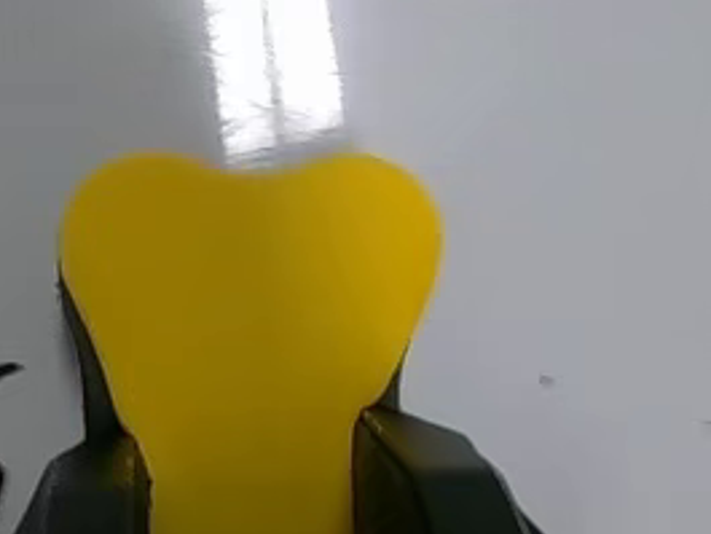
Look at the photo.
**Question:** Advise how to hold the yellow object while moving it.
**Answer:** Grip its narrower part firmly from both sides.

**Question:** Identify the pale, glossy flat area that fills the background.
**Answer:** It looks like a whiteboard or a similar smooth white surface.

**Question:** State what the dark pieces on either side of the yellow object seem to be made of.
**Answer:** Black plastic or rubber

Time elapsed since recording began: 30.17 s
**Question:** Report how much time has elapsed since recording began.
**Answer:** 30.17 s

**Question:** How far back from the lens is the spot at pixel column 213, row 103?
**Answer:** approximately 12.2 centimetres

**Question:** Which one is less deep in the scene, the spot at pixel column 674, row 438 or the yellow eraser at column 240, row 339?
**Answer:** the yellow eraser at column 240, row 339

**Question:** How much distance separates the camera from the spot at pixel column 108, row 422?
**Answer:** approximately 9.2 centimetres

